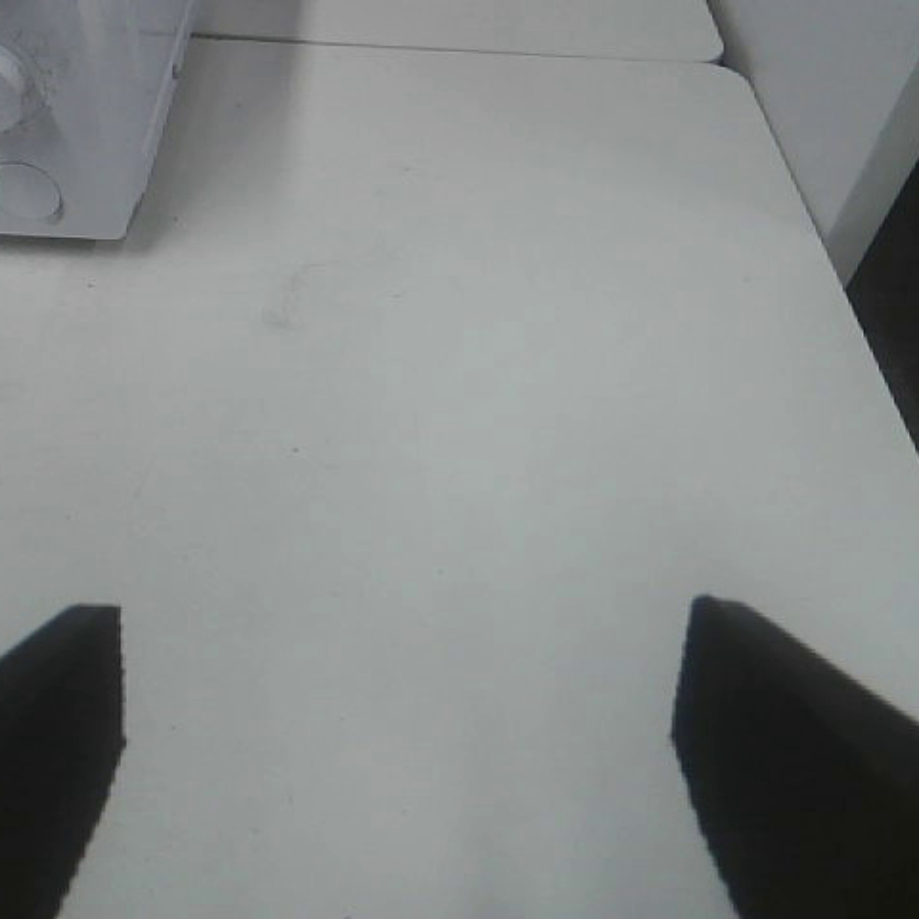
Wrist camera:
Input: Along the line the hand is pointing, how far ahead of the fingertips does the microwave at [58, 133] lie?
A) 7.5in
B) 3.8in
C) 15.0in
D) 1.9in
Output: C)
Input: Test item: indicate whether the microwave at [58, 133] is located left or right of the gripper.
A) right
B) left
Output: B)
